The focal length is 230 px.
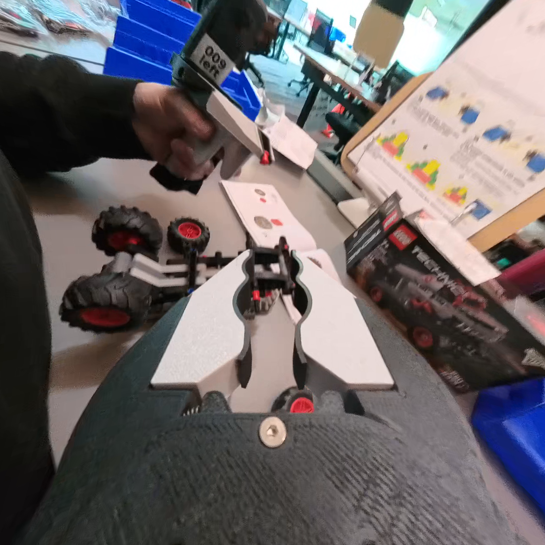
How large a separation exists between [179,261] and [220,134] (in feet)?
0.40

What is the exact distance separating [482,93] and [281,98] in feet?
12.60

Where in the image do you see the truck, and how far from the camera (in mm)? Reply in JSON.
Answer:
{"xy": [165, 274], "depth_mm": 223}

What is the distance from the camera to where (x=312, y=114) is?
8.223 ft

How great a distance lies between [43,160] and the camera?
0.873 ft

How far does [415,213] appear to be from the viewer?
0.37m

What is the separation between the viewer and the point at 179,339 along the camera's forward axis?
0.246 feet

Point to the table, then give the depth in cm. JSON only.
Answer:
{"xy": [123, 182], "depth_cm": 35.1}

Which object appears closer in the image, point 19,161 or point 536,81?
point 19,161

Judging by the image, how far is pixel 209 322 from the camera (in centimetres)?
8.2

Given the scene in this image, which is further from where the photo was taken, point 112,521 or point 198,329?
point 198,329

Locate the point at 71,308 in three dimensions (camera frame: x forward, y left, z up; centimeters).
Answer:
(15.2, 13.4, -2.4)

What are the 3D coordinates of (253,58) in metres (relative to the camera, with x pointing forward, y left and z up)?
(3.875, 0.330, 3.629)

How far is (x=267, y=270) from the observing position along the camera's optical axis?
24.7 cm

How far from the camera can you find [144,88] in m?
0.22

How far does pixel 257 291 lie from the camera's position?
0.687 feet

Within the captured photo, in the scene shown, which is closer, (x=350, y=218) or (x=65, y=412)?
(x=65, y=412)

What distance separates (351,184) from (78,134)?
2.170 ft

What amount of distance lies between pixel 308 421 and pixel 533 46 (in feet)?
2.17
